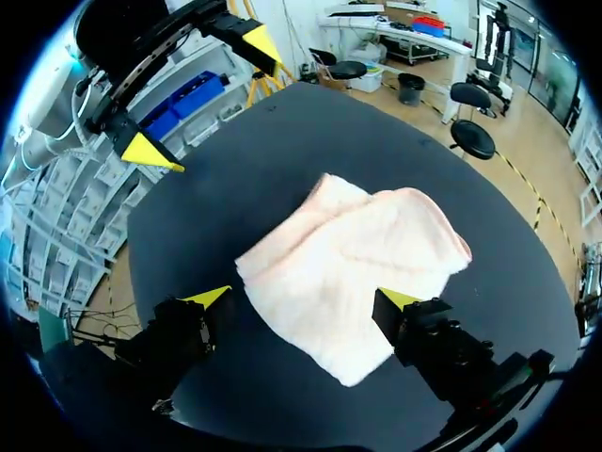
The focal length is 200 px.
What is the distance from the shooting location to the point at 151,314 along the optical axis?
0.265m

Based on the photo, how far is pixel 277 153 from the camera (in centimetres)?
35.6

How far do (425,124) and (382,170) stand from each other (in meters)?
1.454

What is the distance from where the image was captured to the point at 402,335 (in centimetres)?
6.8

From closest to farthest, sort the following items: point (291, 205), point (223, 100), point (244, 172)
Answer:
1. point (291, 205)
2. point (244, 172)
3. point (223, 100)

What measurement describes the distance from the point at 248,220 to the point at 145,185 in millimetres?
1754

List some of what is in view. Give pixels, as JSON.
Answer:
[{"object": "towel", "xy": [353, 268]}]

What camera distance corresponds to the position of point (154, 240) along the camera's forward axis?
34.4 centimetres

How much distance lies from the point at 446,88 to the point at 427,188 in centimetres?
236.9

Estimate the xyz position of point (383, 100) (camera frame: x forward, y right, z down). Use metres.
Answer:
(1.454, 0.707, -1.121)

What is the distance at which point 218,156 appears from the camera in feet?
1.321

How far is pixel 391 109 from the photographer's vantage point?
1.376 meters

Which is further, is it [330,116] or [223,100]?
[223,100]

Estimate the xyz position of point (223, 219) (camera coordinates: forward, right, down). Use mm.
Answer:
(317, -140, -6)

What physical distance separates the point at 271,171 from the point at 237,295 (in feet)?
0.696

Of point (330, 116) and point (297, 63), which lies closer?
point (330, 116)

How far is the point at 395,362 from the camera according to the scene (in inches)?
6.81

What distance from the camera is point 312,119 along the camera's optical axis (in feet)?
1.249
